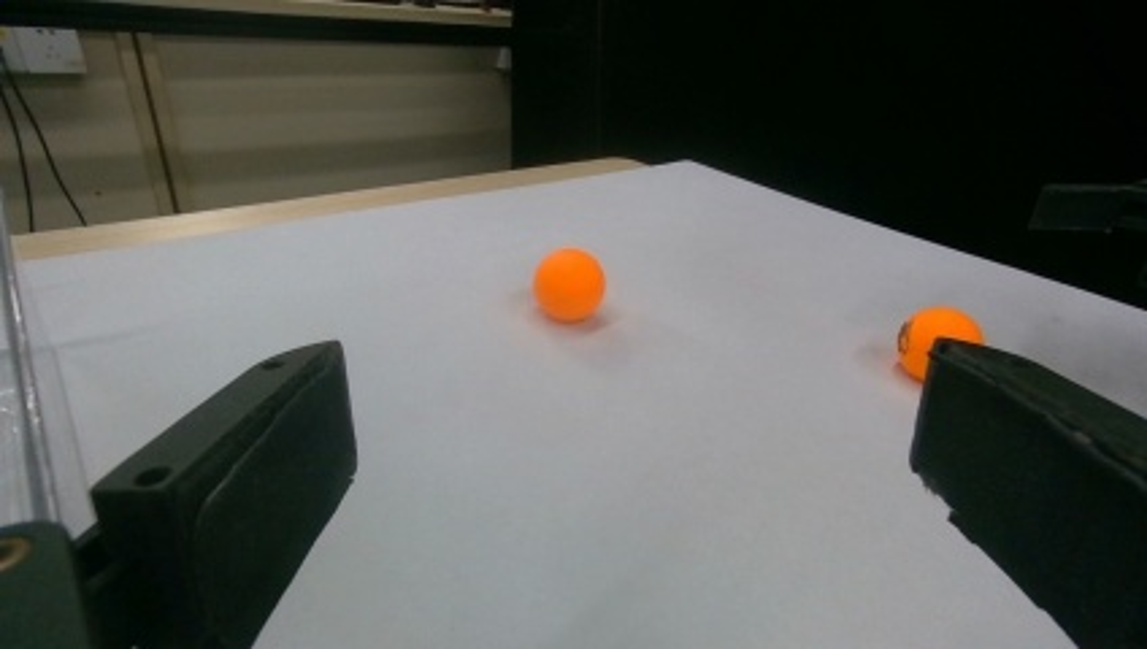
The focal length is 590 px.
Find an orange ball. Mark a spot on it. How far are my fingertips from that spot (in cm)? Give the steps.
Where the fingertips would meet: pixel (627, 358), depth ~ 11.2 cm
Orange ball: pixel (566, 277), depth ~ 30.8 cm
Ahead = object depth - fingertip depth = 30.8 - 11.2 = 19.6 cm
Right of the fingertips ~ -1.3 cm
Down from the fingertips ~ -3.1 cm
Total distance = sqrt(ahead**2 + right**2 + down**2) = sqrt(19.6**2 + (-1.3)**2 + (-3.1)**2) = 19.9 cm
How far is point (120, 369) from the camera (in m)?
0.24
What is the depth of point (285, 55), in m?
1.33
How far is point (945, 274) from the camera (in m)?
0.46
